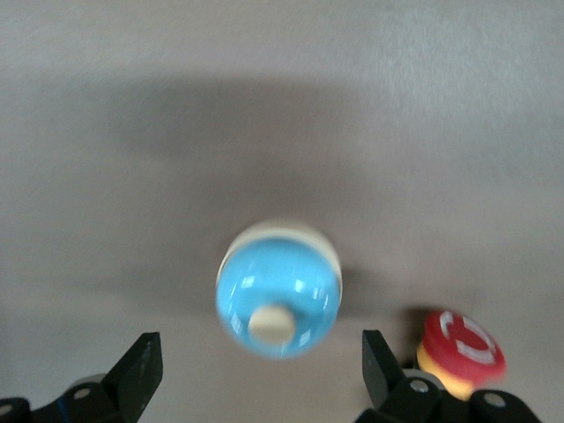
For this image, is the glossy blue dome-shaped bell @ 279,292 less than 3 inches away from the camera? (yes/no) No.
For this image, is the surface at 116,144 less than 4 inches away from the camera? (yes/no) No.
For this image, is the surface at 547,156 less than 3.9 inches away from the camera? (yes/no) No.
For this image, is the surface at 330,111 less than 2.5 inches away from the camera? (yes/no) No.
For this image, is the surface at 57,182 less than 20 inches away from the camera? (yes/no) Yes.
